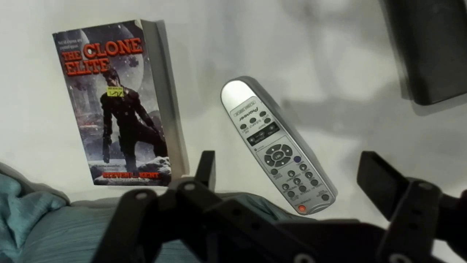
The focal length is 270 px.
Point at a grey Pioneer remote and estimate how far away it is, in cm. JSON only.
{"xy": [282, 152], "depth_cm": 26.8}
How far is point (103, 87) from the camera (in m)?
0.276
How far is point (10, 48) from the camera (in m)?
0.313
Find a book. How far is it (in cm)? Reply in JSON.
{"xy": [114, 56], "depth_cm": 26.2}
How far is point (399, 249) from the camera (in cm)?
7.2
